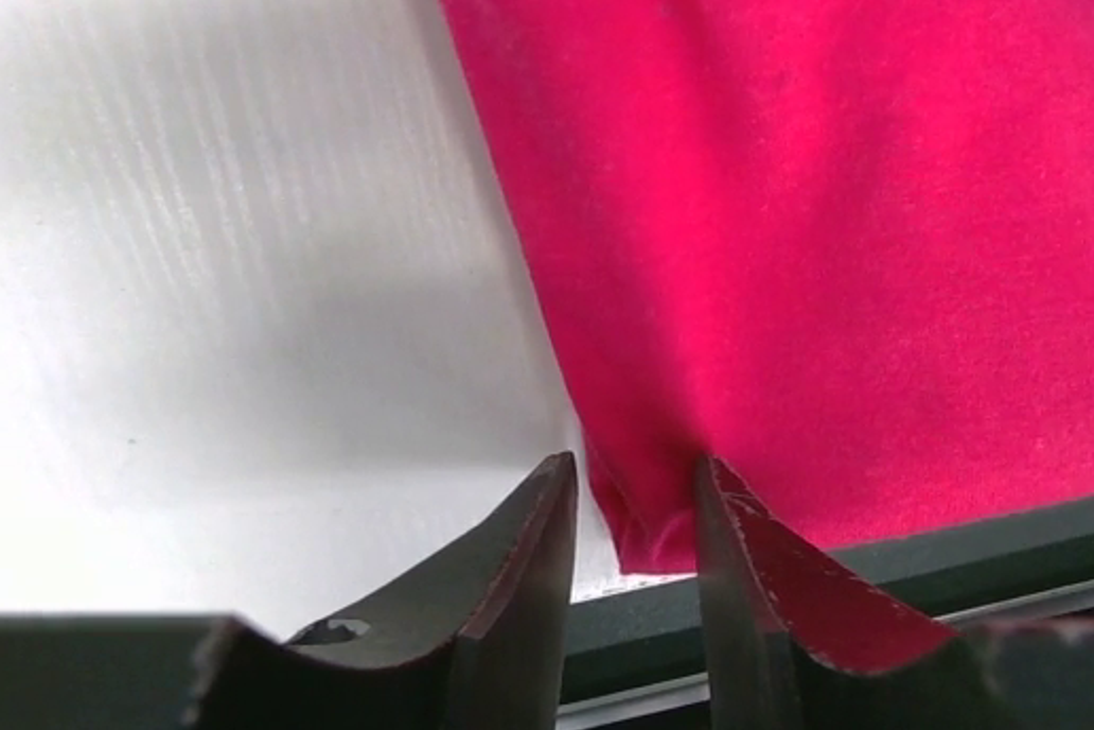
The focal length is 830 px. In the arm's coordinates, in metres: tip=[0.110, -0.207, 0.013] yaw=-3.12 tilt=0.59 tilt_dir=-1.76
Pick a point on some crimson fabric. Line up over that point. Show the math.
Crimson fabric: pixel (906, 162)
Going straight down, the gripper lands at: (608, 484)
Offset right in the picture ≈ 0.042 m
Offset up in the picture ≈ 0.056 m
Picture right, in the arm's axes = (cos(yaw), sin(yaw)) = (cos(-3.12), sin(-3.12)) = (-1.000, -0.022)
Picture up, in the arm's axes = (-sin(yaw), cos(yaw)) = (0.022, -1.000)
Move = offset right * picture right + offset up * picture up = 0.042 * (-1.000, -0.022) + 0.056 * (0.022, -1.000) = (-0.041, -0.057) m
New position = tip + move = (0.110, -0.207) + (-0.041, -0.057) = (0.069, -0.264) m
Length of the move = sqrt((-0.041)^2 + (-0.057)^2) = 0.070 m
Lined up to begin with (within 0.02 m)? 0.070 >= 0.02, so no
